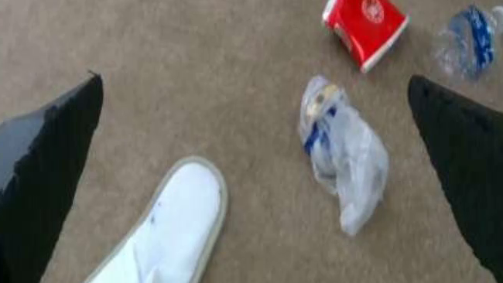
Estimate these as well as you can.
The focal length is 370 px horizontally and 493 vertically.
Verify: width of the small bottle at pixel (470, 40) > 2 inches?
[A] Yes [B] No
A
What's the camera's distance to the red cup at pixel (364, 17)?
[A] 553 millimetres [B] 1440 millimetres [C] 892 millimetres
A
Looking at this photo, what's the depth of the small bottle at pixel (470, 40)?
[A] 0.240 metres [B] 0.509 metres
B
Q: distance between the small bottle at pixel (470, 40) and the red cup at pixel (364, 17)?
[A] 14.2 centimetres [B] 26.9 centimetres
A
